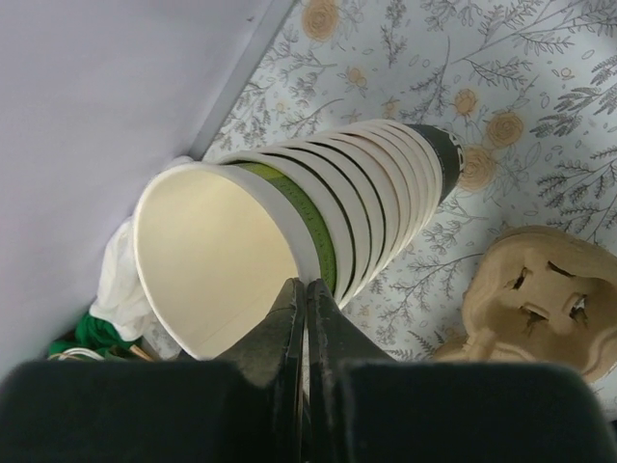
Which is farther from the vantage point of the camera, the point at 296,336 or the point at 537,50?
the point at 537,50

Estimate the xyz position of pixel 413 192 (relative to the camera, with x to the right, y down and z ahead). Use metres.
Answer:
(0.059, -0.022, 0.235)

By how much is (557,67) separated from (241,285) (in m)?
0.28

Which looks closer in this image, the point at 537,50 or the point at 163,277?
the point at 163,277

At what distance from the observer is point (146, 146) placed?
1.618ft

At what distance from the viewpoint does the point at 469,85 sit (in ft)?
1.13

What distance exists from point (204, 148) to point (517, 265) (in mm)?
386

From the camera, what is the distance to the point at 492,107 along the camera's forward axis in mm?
340

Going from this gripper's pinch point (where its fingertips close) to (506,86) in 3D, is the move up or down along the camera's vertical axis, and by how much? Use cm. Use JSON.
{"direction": "up", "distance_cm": 13.5}

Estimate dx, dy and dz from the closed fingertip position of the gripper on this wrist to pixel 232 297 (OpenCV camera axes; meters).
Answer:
(-0.036, 0.012, 0.052)

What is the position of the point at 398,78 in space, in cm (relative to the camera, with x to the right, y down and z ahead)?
(8.1, -13.7, 37.5)

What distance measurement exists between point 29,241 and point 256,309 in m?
0.41

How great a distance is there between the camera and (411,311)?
43.1cm

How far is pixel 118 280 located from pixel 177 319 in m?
0.48

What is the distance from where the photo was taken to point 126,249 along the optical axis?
0.57 metres

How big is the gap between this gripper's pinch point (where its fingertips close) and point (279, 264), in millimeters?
68

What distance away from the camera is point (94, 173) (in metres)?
0.47

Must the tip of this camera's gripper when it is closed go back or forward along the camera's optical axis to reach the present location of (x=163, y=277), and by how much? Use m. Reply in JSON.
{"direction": "forward", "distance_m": 0.036}

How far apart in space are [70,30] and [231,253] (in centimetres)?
24.1

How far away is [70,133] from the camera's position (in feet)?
1.30

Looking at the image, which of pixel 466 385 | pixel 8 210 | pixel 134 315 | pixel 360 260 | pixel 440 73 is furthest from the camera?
pixel 134 315

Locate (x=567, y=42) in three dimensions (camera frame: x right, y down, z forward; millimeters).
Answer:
(189, -137, 302)

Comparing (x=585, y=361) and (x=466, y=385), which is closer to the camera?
(x=466, y=385)

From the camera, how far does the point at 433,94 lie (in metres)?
0.36

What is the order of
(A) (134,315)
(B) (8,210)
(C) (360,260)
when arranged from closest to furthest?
(C) (360,260) → (B) (8,210) → (A) (134,315)

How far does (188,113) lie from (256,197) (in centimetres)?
40.3

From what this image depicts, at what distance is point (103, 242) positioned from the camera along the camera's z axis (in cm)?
60.7
